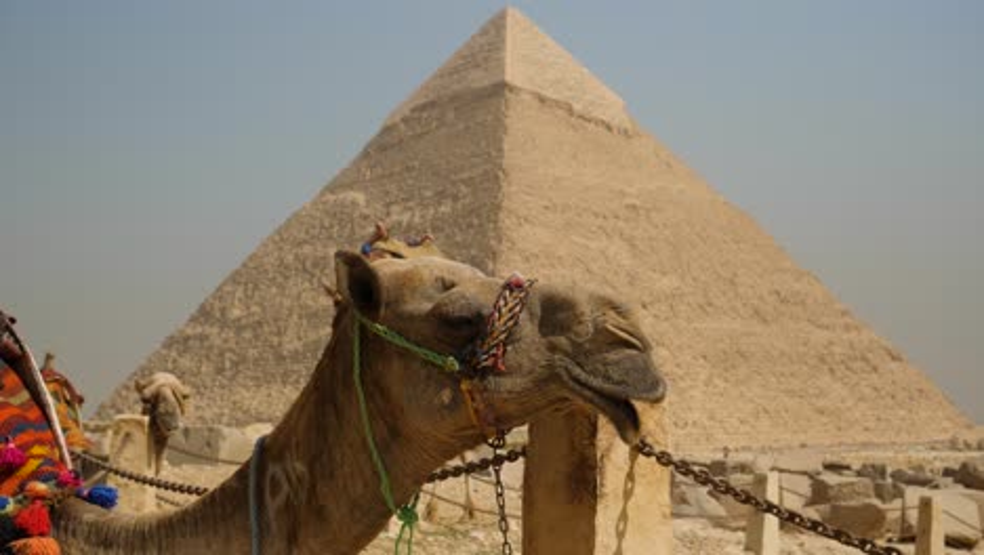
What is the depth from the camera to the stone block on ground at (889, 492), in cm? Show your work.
Opposite edges: (874, 490), (905, 490)
Real size parallel to the image plane ≈ 28.1 cm
Size in pixels = 905 - 874 = 31 px
Focal length ≈ 1500 px
Distance from the camera = focal length × real size / size in pixels = 1500 × 28.1 / 31 = 1359.7 cm
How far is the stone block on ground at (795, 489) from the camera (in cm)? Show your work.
Opposite edges: (796, 473), (796, 510)
Real size parallel to the image plane ≈ 30.0 cm
Size in pixels = 510 - 473 = 37 px
Distance from the camera = focal length × real size / size in pixels = 1500 × 30.0 / 37 = 1216.2 cm
